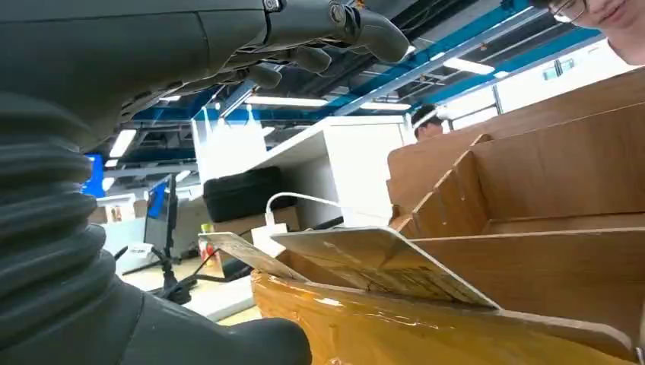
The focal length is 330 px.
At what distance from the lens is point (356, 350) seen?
0.125 meters

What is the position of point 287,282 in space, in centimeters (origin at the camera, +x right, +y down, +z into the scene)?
(-2.1, 5.0, 16.6)

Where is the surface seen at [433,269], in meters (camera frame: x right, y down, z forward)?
(0.024, 0.020, 0.075)

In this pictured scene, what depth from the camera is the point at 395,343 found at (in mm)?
107

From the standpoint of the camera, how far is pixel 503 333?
0.077 metres

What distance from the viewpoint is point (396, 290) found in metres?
0.104

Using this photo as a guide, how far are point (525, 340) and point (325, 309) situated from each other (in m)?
0.081

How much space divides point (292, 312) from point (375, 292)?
0.062 meters

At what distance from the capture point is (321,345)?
0.144m

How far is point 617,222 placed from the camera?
14.1 cm

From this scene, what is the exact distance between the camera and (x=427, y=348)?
3.79 inches

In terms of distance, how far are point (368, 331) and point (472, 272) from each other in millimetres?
43

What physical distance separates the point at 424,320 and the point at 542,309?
3.8cm

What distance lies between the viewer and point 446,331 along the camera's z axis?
9.0cm

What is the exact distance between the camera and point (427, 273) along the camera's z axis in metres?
0.078

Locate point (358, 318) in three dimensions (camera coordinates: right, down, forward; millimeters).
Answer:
(11, 50, 120)

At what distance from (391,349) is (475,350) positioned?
0.033 meters
